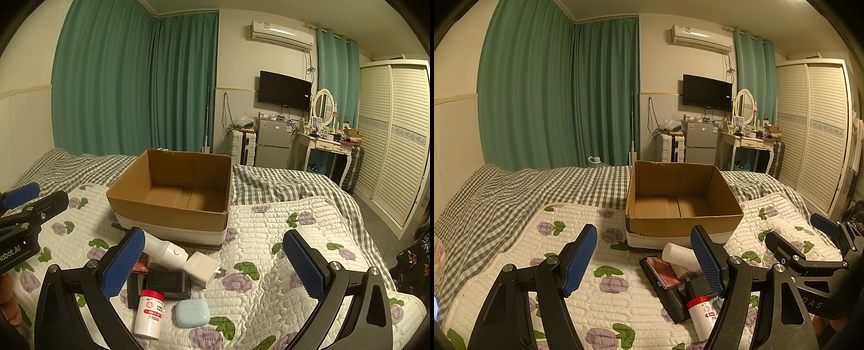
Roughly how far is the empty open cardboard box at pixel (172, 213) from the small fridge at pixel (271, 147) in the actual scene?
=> Looks like 176.5 centimetres.
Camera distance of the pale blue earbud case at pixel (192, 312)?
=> Depth: 18.3 centimetres.
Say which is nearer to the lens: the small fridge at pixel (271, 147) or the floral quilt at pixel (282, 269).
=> It looks like the floral quilt is nearer.
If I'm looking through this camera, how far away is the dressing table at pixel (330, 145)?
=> About 160.8 centimetres from the camera.
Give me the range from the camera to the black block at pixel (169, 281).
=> Maybe 21.1 centimetres.
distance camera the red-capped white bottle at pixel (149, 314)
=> 16.0 centimetres from the camera.
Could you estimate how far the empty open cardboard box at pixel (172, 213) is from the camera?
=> That's 24.8 centimetres.
